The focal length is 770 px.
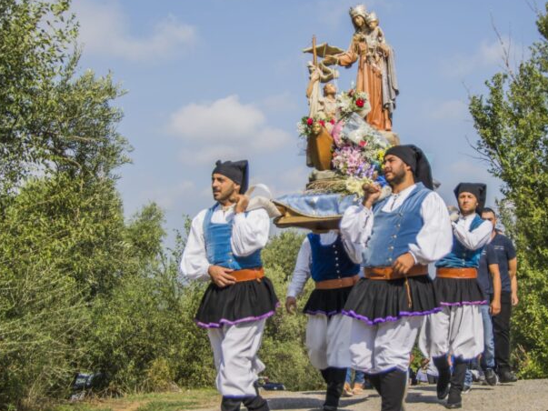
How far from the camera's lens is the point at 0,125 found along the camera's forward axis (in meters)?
10.2

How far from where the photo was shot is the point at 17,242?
9717 millimetres

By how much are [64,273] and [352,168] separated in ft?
14.6

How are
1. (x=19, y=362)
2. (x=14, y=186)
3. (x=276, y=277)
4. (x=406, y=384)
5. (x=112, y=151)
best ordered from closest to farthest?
(x=406, y=384) → (x=19, y=362) → (x=14, y=186) → (x=112, y=151) → (x=276, y=277)

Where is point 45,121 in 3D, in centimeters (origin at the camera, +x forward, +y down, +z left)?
(1111, -121, 329)

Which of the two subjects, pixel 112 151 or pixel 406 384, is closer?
pixel 406 384

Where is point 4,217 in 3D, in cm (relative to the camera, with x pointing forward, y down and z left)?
(971, 15, 340)

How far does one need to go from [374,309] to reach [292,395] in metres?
4.42

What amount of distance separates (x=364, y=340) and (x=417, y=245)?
32.5 inches

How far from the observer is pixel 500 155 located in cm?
2080

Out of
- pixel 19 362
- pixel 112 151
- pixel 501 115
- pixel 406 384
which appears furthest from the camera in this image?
pixel 501 115

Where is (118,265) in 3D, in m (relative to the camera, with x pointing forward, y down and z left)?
(12.86, 1.01, 2.60)

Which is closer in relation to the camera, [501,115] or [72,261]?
[72,261]

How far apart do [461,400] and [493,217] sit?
9.82 feet

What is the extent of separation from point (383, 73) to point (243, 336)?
5.91 meters

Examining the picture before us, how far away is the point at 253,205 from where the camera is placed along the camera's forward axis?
21.3 ft

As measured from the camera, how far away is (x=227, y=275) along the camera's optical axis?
6.31 metres

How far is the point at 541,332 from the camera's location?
1336 centimetres

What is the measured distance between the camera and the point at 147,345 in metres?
13.0

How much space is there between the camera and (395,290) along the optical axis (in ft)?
19.0

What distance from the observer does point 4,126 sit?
10200mm

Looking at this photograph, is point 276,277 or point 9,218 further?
point 276,277

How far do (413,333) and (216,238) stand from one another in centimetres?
178
